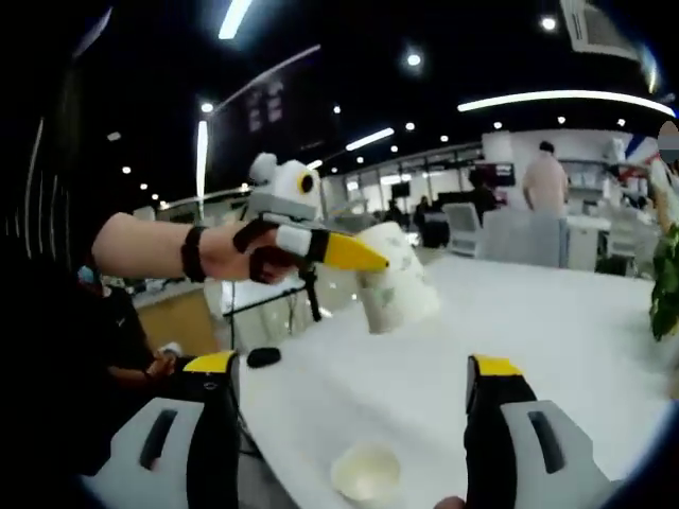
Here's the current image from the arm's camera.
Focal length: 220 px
The z-distance from the camera to pixel column 383, row 118 is 381.6 centimetres.
In camera coordinates, pixel column 264, row 81 has a depth of 50.3 centimetres.
The picture puts pixel column 282, row 277 at a depth of 26.8 centimetres.
Judging by eye, pixel column 419, row 177 is 555.4 centimetres from the camera.
Of pixel column 325, row 425 and pixel column 403, row 370, the shallower in depth is pixel column 325, row 425.
From the lens, pixel column 327, row 334 is about 65.0 centimetres away.
